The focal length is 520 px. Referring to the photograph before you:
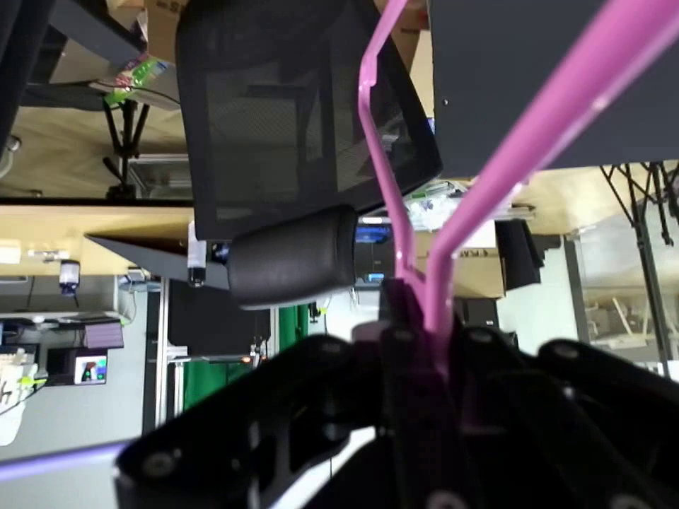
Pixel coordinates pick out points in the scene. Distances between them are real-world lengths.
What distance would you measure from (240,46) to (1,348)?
3989mm

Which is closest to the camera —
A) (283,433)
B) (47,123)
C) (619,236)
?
(283,433)

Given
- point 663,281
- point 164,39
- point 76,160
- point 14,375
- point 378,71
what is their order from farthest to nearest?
point 663,281 > point 76,160 > point 14,375 > point 164,39 > point 378,71

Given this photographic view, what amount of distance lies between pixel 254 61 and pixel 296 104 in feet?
0.418

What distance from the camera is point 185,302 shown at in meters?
2.632

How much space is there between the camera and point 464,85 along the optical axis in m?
0.770

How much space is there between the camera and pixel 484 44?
29.57 inches

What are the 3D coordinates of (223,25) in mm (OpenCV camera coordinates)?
(-222, -441, 990)

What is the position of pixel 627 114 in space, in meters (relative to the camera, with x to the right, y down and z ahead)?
(0.406, -0.199, 0.754)

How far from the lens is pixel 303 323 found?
4.004 metres

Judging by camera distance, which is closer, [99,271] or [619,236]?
[99,271]

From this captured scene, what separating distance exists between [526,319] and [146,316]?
10.453 feet

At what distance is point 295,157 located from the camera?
0.930 metres

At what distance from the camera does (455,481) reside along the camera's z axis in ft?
0.244

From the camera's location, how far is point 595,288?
179.39 inches

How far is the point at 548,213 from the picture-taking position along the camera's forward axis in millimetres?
4189

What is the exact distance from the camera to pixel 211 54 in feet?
3.284

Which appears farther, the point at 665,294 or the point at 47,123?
the point at 665,294

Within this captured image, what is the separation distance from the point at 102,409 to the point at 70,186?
68.76 inches

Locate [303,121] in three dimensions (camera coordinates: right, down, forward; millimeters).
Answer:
(-66, -237, 926)

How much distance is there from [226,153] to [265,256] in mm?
244

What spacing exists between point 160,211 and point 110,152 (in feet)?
5.502

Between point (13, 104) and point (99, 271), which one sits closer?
point (13, 104)
